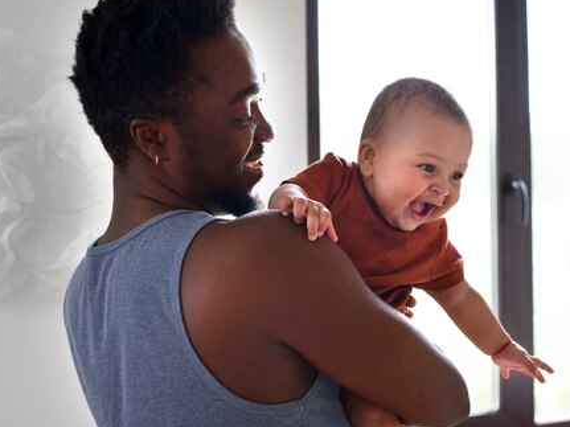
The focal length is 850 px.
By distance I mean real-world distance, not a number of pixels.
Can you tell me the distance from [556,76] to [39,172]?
1.70 metres

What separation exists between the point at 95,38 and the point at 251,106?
212 millimetres

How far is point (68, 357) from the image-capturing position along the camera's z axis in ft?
6.93

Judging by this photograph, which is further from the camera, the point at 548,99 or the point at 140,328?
the point at 548,99

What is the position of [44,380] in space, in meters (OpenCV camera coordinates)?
(-0.58, 0.40, 2.09)

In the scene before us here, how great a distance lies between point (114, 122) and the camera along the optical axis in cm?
107

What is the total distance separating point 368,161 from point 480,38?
146cm

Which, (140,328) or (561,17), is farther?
(561,17)

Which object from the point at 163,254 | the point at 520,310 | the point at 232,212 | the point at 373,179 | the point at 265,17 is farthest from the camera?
the point at 520,310

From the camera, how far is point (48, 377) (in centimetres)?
209

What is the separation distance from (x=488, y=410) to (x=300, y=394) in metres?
1.88

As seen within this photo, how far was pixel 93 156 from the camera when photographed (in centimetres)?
210

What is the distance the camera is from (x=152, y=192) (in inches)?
41.7

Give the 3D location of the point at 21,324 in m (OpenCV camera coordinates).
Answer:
(-0.62, 0.26, 2.06)

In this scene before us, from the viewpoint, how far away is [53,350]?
6.87 ft

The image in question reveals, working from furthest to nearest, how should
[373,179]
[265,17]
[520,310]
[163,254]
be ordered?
[520,310] > [265,17] > [373,179] > [163,254]

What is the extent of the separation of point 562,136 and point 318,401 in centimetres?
208

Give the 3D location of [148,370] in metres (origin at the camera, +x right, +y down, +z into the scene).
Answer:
(-0.15, 0.18, 0.97)

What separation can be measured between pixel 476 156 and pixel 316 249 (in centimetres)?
185

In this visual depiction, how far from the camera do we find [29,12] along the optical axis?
2.03 metres

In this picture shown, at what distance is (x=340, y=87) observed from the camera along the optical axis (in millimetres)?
2485

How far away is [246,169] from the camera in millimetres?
1099

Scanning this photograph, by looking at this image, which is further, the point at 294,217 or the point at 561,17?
the point at 561,17
